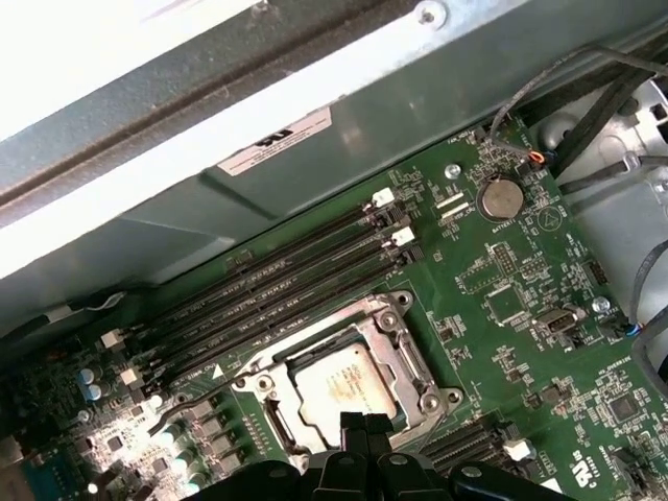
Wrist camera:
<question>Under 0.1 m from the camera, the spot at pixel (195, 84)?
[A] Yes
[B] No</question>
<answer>[A]</answer>
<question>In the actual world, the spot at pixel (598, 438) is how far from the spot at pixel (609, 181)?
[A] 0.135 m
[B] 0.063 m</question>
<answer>[A]</answer>
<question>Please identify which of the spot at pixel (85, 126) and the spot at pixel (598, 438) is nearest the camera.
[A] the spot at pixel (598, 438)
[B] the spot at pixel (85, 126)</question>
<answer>[B]</answer>
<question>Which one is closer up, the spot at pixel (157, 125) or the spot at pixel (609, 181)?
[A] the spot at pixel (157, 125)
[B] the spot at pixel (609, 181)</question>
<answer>[A]</answer>
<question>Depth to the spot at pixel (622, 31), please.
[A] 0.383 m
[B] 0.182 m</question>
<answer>[B]</answer>
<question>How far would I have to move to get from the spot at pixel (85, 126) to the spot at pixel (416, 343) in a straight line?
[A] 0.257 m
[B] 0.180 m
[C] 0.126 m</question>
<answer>[B]</answer>
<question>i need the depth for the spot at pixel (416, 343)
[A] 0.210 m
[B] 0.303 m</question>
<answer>[A]</answer>
